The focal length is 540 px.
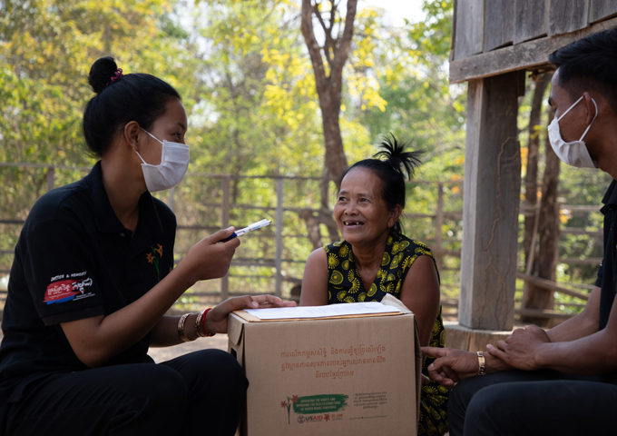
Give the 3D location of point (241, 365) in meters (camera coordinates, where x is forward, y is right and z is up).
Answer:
(1.64, -0.20, -0.45)

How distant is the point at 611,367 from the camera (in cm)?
163

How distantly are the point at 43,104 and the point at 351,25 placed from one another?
6.13 meters

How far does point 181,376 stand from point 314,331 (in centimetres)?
47

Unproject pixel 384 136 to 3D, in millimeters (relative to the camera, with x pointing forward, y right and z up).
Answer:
(2959, 416, 446)

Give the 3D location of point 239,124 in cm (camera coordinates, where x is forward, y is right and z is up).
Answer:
(1352, -174, 234)

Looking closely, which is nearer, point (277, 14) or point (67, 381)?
point (67, 381)

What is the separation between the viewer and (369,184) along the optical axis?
2.62m

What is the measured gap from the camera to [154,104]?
1996 mm

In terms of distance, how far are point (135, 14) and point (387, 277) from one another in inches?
463

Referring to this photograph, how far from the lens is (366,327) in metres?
1.64

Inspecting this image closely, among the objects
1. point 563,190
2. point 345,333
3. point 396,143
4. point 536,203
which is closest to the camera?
point 345,333

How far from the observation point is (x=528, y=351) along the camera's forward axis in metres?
1.81

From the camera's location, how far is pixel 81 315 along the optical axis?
165cm

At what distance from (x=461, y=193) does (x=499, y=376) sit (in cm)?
1069

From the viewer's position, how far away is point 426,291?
92.7 inches

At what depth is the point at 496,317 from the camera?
12.5ft

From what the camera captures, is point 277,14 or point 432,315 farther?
point 277,14

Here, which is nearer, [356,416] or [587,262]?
[356,416]

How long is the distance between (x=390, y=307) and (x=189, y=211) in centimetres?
814

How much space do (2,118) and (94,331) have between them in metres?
8.30

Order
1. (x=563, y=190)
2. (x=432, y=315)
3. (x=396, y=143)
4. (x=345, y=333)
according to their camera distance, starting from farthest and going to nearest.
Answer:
(x=563, y=190) → (x=396, y=143) → (x=432, y=315) → (x=345, y=333)

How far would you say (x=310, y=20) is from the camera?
6469mm
